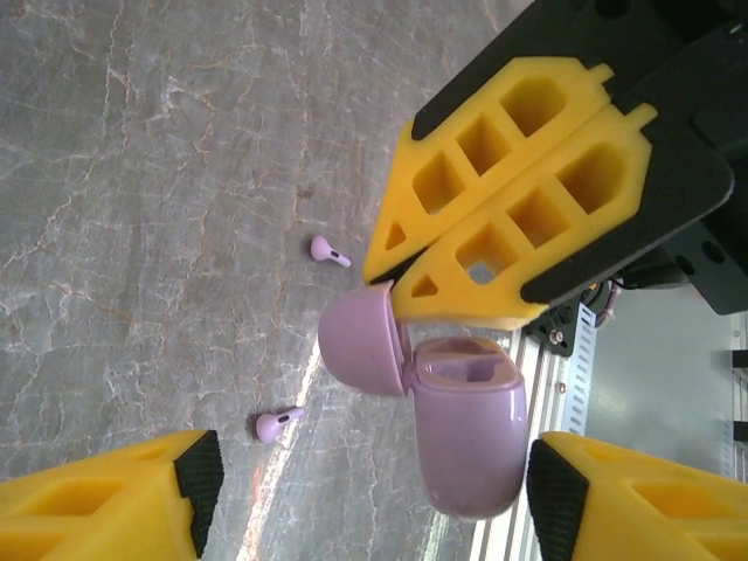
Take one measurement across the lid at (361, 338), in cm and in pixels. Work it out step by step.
Real size ≈ 2.0 cm
Endpoints: (350, 292), (376, 394)
Size in pixels = √((376 - 350)² + (394 - 292)²) = 105 px
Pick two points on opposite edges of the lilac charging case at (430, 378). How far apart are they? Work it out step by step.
Real size ≈ 4.7 cm
Endpoints: (361, 289), (518, 492)
Size in pixels = √((518 - 361)² + (492 - 289)²) = 257 px
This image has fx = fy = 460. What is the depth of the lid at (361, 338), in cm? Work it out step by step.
Depth = focal length × real size / size in pixels = 460 × 2.0 / 105 = 8.8 cm
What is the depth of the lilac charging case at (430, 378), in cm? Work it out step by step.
Depth = focal length × real size / size in pixels = 460 × 4.7 / 257 = 8.4 cm
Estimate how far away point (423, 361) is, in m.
0.090
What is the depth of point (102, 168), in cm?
24.5
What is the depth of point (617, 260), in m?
0.082
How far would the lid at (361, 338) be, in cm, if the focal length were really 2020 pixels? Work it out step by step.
Depth = focal length × real size / size in pixels = 2020 × 2.0 / 105 = 38.5 cm
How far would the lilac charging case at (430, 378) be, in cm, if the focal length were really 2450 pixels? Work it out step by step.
Depth = focal length × real size / size in pixels = 2450 × 4.7 / 257 = 44.8 cm
